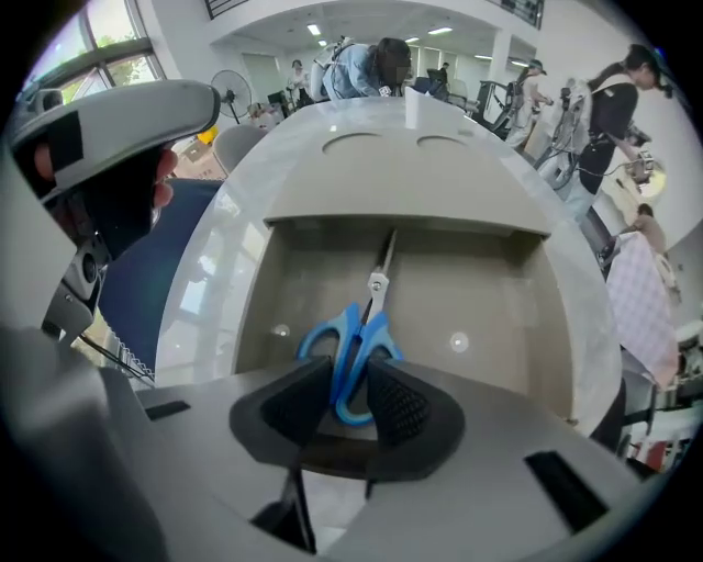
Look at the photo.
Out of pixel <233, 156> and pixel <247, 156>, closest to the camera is pixel <247, 156>.
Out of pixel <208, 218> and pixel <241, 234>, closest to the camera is pixel <241, 234>.
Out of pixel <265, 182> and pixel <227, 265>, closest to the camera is pixel <227, 265>.
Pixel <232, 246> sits 18.3 centimeters from the camera.
